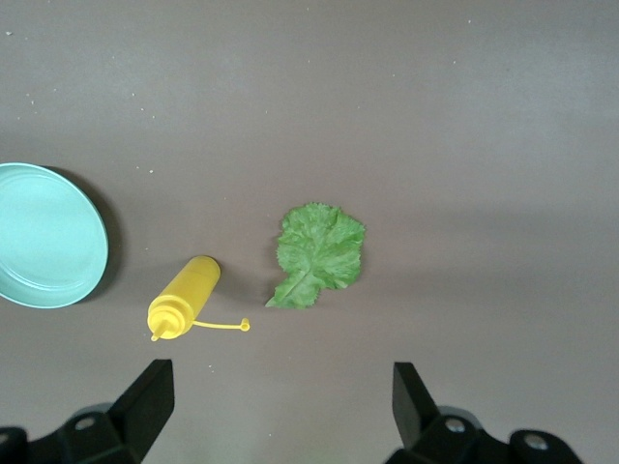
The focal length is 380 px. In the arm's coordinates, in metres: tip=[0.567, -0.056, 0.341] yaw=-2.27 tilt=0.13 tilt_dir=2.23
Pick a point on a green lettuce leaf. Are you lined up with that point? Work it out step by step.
Green lettuce leaf: pixel (319, 254)
Going straight down, the gripper lands at: (307, 218)
Offset right in the image ≈ 0.015 m
Offset up in the image ≈ -0.047 m
Image right, in the arm's axes = (cos(yaw), sin(yaw)) = (cos(-2.27), sin(-2.27)) = (-0.644, -0.765)
Image up, in the arm's axes = (-sin(yaw), cos(yaw)) = (0.765, -0.644)
Move = offset right × image right + offset up × image up = 0.015 × (-0.644, -0.765) + (-0.047) × (0.765, -0.644) = (-0.046, 0.019) m
Goal = tip + move = (0.567, -0.056) + (-0.046, 0.019) = (0.521, -0.037) m
Distance to move = √((-0.046)² + 0.019²) = 0.050 m
Lined up (within 0.02 m)? 0.050 ≥ 0.02, so no
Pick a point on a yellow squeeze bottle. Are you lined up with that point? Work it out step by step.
Yellow squeeze bottle: pixel (183, 299)
Going straight down, the gripper lands at: (307, 218)
Offset right in the image ≈ -0.128 m
Offset up in the image ≈ -0.061 m
Image right, in the arm's axes = (cos(yaw), sin(yaw)) = (cos(-2.27), sin(-2.27)) = (-0.644, -0.765)
Image up, in the arm's axes = (-sin(yaw), cos(yaw)) = (0.765, -0.644)
Move = offset right × image right + offset up × image up = -0.128 × (-0.644, -0.765) + (-0.061) × (0.765, -0.644) = (0.036, 0.137) m
Goal = tip + move = (0.567, -0.056) + (0.036, 0.137) = (0.603, 0.081) m
Distance to move = √(0.036² + 0.137²) = 0.142 m
Lined up (within 0.02 m)? 0.142 ≥ 0.02, so no
